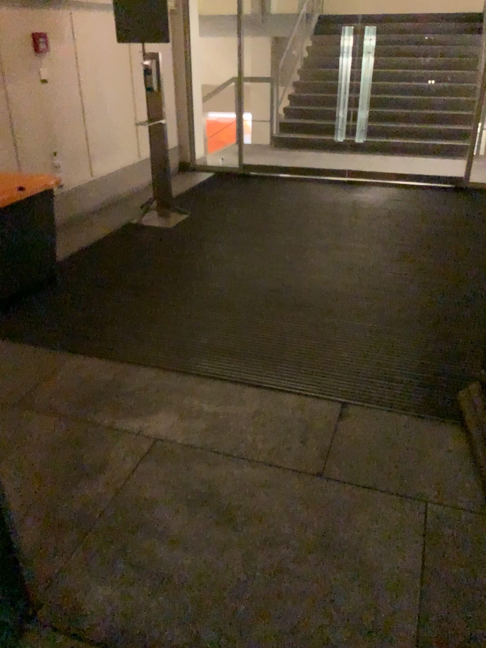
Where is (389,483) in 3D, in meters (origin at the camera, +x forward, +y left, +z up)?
(1.95, -0.53, -0.60)

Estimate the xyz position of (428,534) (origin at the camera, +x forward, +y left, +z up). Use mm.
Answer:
(1756, -601, -703)

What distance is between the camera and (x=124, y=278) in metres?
3.70

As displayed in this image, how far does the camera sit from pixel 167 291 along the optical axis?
3.51 metres

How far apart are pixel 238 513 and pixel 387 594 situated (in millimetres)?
527

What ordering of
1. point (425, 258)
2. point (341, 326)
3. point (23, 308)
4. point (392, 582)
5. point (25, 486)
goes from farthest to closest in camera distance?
1. point (425, 258)
2. point (23, 308)
3. point (341, 326)
4. point (25, 486)
5. point (392, 582)

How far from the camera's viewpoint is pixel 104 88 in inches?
196

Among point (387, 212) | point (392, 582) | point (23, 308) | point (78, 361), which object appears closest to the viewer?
point (392, 582)

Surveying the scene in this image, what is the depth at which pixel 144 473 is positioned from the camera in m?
2.01

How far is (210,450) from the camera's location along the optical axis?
212 centimetres

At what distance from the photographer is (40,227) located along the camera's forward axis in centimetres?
324

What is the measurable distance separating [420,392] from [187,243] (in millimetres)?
2403

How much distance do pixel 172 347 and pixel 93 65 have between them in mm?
3200

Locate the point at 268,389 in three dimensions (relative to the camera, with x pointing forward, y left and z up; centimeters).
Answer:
(249, -12, -33)

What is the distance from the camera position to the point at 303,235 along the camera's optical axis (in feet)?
14.6

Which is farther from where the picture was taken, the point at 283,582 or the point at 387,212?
the point at 387,212

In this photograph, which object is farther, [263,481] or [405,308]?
[405,308]

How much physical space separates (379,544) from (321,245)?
2819 mm

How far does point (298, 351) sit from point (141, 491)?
117 cm

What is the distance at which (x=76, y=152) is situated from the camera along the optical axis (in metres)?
4.74

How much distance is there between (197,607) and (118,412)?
992 mm

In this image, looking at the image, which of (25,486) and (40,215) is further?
(40,215)

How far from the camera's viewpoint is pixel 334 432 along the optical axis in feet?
7.26
